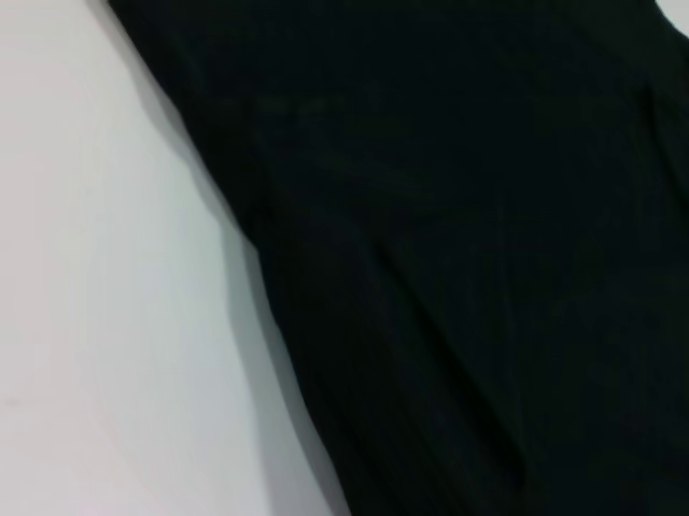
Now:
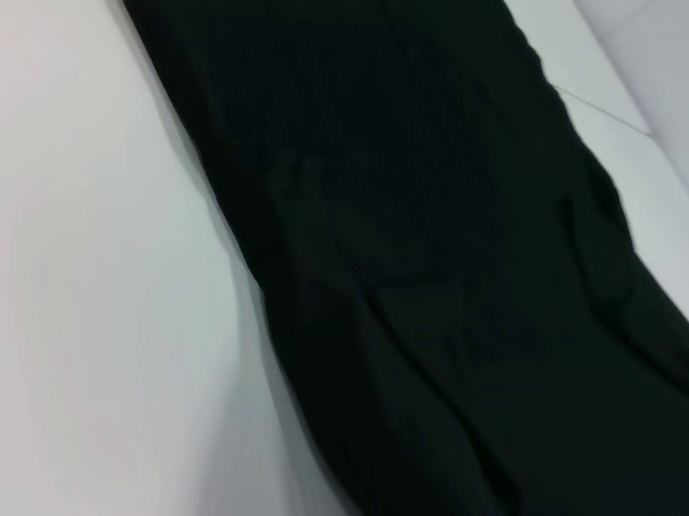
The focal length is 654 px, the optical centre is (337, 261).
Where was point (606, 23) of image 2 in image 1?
out of view
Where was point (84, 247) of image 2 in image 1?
[211, 336]
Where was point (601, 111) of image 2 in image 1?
out of view
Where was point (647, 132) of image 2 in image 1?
out of view
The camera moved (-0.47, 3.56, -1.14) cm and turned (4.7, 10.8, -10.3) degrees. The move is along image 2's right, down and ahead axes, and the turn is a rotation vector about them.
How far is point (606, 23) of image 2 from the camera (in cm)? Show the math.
Same point in image 1: out of view, so can't triangulate
Depth ≈ 95.5 cm
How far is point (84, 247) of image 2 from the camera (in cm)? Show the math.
Same point in image 1: (211, 336)
Lens distortion: small
With the camera's turn undone = (211, 336) rotated by (-4.7, -10.8, 10.3) degrees = (57, 360)
Parallax in y = 360 - 247 = 113 px
Pixels from centre = 360 - 261 = 99 px
Depth = (focal length · move down - pixels from centre · move ahead) / parallax = (654 · 3.56 - 99 · (-1.14)) / 113 = (2328.24 - (-112.86)) / 113 = 2441.1 / 113 = 21.6 cm
